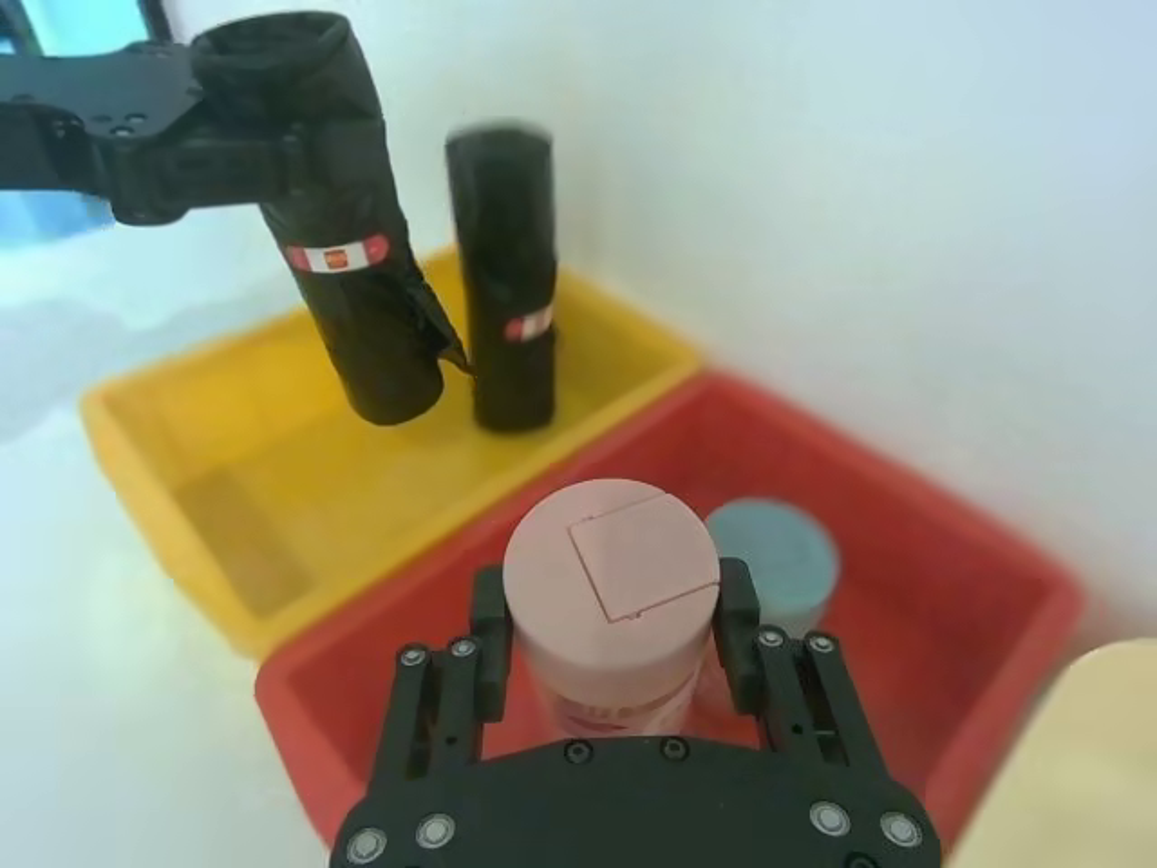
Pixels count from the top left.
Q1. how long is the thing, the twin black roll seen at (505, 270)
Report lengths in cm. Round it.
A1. 16 cm

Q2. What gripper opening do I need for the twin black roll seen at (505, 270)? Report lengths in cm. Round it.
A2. 4 cm

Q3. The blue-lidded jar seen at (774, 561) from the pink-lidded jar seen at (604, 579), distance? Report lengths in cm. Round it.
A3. 11 cm

